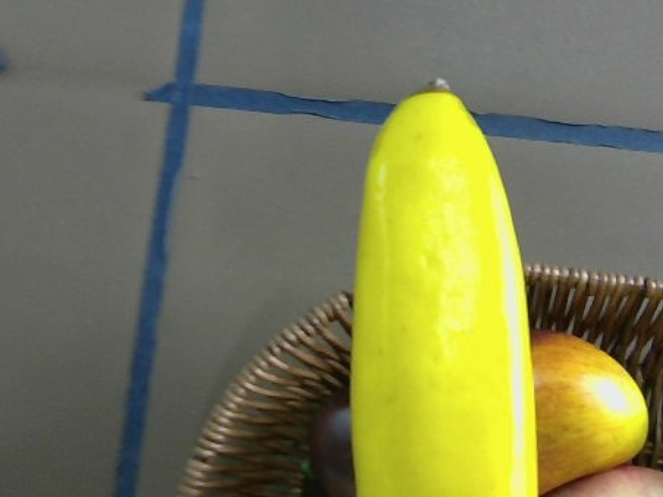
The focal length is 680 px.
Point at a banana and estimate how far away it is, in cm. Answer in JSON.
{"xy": [445, 443], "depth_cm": 11.6}
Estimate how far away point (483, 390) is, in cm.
11.8
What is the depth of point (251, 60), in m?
0.312
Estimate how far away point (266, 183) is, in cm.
30.6
